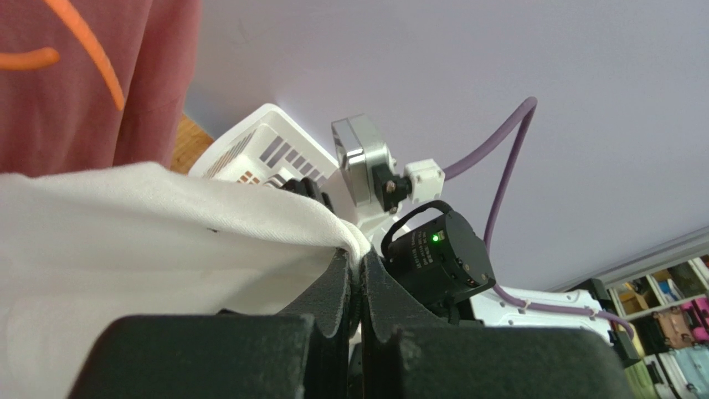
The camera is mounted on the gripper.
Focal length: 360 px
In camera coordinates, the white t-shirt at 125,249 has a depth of 15.7 centimetres.
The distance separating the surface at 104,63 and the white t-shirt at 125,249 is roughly 19.2 centimetres.
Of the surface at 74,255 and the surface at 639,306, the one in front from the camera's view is the surface at 74,255.
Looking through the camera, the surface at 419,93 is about 63.1 centimetres away.
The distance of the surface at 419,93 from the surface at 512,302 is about 40.6 centimetres.
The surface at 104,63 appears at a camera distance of 27.0 centimetres.
